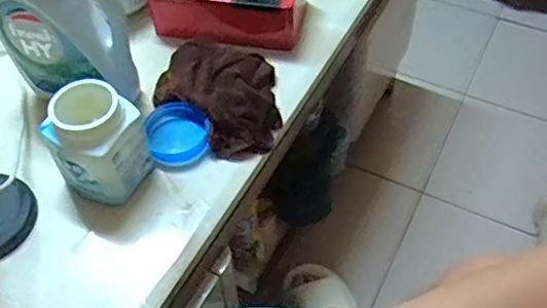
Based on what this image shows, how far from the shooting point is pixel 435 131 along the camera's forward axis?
129.7 cm

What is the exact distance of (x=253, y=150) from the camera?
68.6 centimetres

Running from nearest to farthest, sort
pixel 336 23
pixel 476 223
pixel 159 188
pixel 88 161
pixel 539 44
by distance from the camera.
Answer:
pixel 88 161, pixel 159 188, pixel 336 23, pixel 476 223, pixel 539 44

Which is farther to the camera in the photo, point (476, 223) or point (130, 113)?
point (476, 223)

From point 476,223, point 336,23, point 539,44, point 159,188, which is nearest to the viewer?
point 159,188

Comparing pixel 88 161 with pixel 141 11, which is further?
pixel 141 11

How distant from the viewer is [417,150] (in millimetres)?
1281

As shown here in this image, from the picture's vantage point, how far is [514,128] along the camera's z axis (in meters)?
1.272

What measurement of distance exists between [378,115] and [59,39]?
0.806 meters

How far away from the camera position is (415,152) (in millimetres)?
1280

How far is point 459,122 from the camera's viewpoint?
129.5cm

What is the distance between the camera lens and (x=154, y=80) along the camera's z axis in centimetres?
75.6

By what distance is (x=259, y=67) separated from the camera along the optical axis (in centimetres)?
74.0

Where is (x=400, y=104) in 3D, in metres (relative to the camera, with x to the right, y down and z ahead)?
(0.286, -0.112, 1.318)

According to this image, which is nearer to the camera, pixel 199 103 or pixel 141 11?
pixel 199 103

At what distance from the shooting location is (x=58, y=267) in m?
0.599

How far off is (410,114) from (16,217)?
0.915 m

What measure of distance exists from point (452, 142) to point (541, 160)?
0.184 m

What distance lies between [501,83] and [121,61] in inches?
49.90

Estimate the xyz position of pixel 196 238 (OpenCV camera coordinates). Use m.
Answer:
(-0.083, 0.091, 0.631)

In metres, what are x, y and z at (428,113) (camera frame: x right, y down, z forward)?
(0.347, -0.091, 1.310)

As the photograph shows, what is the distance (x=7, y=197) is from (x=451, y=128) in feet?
3.137

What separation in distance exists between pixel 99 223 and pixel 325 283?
0.497 metres
